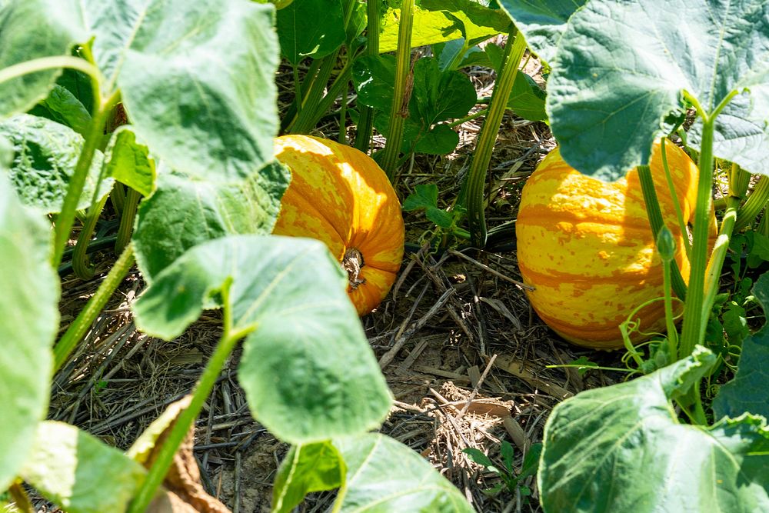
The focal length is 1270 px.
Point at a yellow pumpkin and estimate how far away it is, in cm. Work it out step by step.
Pixel: (599, 248)
Edges: (562, 335), (657, 141)
Span in the image = √((657 - 562)² + (335 - 141)²) = 216 px
Real span ≈ 23.8 cm
Depth = focal length · real span / span in the image = 1270 · 23.8 / 216 = 139.9 cm
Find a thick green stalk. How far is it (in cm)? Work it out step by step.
Pixel: (698, 244)
Edges: (687, 355), (710, 118)
Span in the image = √((710 - 687)² + (355 - 118)²) = 238 px
Real span ≈ 22.7 cm
Depth = focal length · real span / span in the image = 1270 · 22.7 / 238 = 121.1 cm
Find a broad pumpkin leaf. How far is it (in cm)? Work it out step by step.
Pixel: (288, 332)
Edges: (187, 251), (381, 420)
Span in the image = √((381 - 187)² + (420 - 251)²) = 257 px
Real span ≈ 17.9 cm
Depth = focal length · real span / span in the image = 1270 · 17.9 / 257 = 88.5 cm
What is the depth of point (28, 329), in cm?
79.5
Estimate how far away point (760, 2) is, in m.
1.231
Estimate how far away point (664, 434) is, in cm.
107.9
